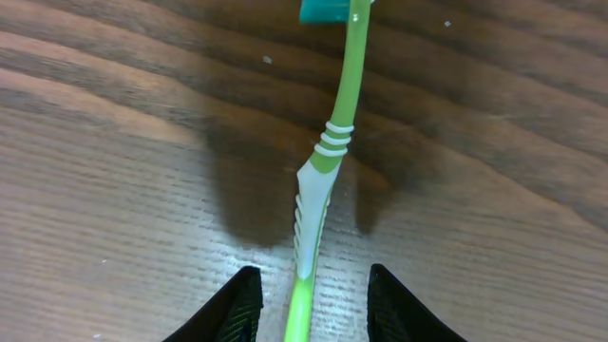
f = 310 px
1. Is the gripper's aim off the green toothbrush @ (327,162) by no more than 0.6 inches? Return a boolean.
False
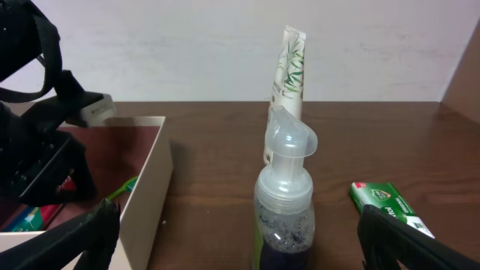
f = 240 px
2. Is the gripper's aim off the upright pump bottle by no more than 1 inch? Return a boolean.
False
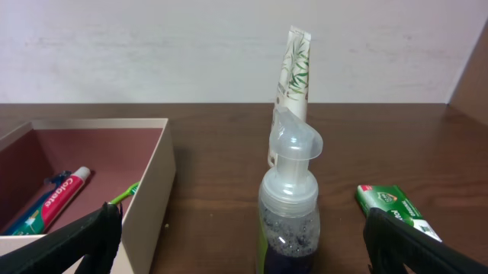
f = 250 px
3. Is the gripper's aim off the pump bottle @ (290,205) by no more than 1 inch? Return a boolean.
False
